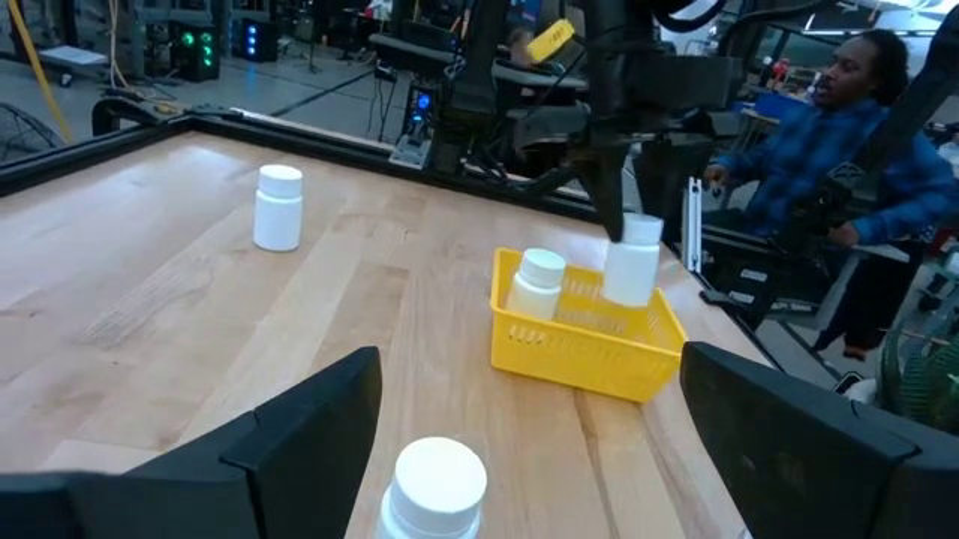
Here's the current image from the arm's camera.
(1) What is the Euclidean distance from the gripper fingertips to the bottle at pixel (430, 509)?
[A] 1 in
[B] 2 in
[C] 7 in
[D] 4 in
Solution: D
